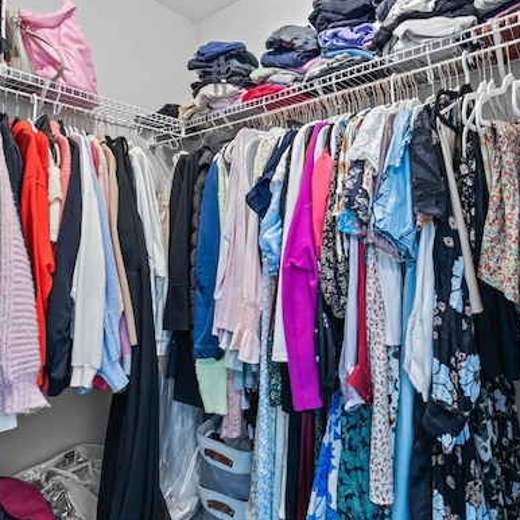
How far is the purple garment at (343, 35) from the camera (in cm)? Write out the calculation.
Opposite edges: (318, 42), (375, 34)
Actual size ≈ 20.2 cm
Apparent size = √((375 − 318)² + (42 − 34)²) = 58 px
Focal length ≈ 420 px
Depth = focal length × actual size / apparent size = 420 × 20.2 / 58 = 146.3 cm
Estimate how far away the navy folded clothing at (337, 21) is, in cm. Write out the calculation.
Opposite edges: (310, 21), (373, 21)
Actual size ≈ 23.2 cm
Apparent size = 373 − 310 = 63 px
Depth = focal length × actual size / apparent size = 420 × 23.2 / 63 = 154.7 cm
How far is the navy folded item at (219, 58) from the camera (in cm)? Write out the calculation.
Opposite edges: (188, 61), (258, 62)
Actual size ≈ 31.0 cm
Apparent size = √((258 − 188)² + (62 − 61)²) = 70 px
Depth = focal length × actual size / apparent size = 420 × 31.0 / 70 = 186.0 cm
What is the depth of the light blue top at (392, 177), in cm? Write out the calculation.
Opposite edges: (401, 109), (407, 261)
Actual size ≈ 36.9 cm
Apparent size = √((407 − 401)² + (261 − 109)²) = 152 px
Depth = focal length × actual size / apparent size = 420 × 36.9 / 152 = 102.0 cm
